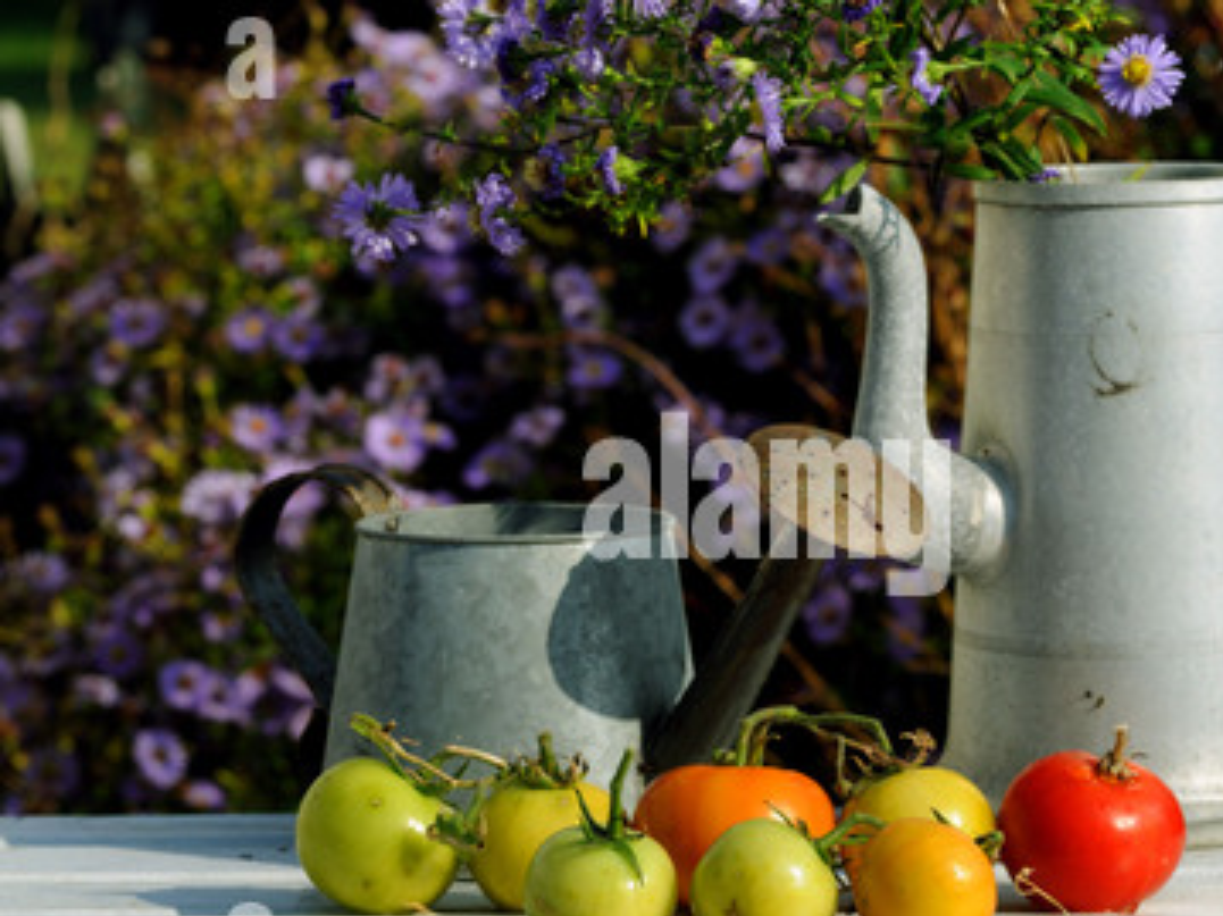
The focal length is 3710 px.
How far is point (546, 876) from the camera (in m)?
1.33
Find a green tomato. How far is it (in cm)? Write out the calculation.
Position in the image: (373, 839)
Edge pixels: (315, 781), (434, 900)
Apparent size = √((434 − 315)² + (900 − 781)²) = 168 px
Real size ≈ 6.4 cm
Depth = focal length × real size / apparent size = 3710 × 6.4 / 168 = 141.3 cm
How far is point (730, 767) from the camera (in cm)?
142.1
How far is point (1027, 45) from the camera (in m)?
1.47
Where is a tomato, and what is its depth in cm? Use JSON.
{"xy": [601, 883], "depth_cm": 133.2}
